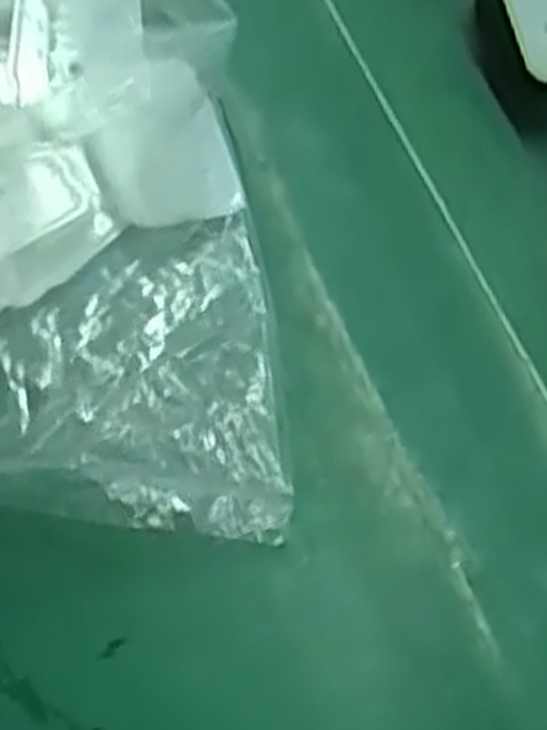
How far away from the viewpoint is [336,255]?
37.7cm

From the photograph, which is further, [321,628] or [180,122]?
[180,122]

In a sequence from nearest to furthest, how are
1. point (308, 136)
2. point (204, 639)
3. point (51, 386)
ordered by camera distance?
point (204, 639), point (51, 386), point (308, 136)

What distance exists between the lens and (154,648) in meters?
0.313

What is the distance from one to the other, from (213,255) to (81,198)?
0.045 metres

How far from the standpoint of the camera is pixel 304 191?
386 millimetres

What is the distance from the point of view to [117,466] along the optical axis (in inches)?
12.37

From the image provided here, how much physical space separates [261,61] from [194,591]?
0.190 metres

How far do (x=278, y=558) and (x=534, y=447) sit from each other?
0.084 m

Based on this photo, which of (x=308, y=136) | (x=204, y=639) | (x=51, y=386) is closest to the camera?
(x=204, y=639)

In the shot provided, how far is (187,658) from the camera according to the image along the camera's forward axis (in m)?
0.311

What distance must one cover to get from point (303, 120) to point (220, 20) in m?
0.047

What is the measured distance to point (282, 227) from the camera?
377 mm

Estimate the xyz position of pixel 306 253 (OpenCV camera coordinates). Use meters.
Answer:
(0.010, -0.035, 0.375)

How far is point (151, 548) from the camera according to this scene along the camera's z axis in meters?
0.316

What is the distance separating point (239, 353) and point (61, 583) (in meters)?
0.089

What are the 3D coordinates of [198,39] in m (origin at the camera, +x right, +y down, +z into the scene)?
(-0.023, -0.100, 0.373)

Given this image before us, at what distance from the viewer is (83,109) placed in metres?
0.382

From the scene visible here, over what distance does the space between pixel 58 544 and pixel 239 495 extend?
53 millimetres

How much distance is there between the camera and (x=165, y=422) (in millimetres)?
319

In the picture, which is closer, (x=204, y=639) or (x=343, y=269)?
(x=204, y=639)

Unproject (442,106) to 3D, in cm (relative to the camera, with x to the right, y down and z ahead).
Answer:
(6.1, -9.3, 43.6)

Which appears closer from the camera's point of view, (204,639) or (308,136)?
(204,639)
